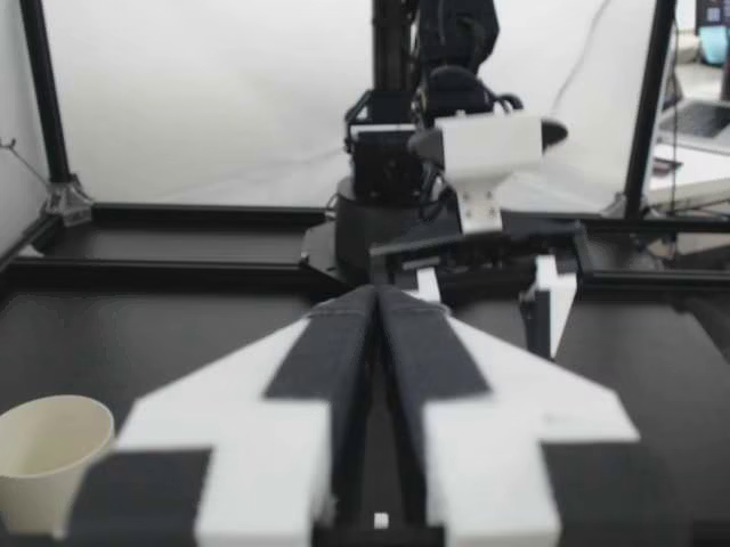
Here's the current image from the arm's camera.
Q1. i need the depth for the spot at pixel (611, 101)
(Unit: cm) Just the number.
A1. 81.8

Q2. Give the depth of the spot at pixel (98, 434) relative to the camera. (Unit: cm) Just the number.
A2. 44.3

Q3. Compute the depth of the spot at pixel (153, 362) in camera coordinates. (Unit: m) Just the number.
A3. 0.549

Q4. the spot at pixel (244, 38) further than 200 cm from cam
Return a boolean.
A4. False

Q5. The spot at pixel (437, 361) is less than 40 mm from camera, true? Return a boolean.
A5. False

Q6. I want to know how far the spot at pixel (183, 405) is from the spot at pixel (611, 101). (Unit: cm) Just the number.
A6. 82.1

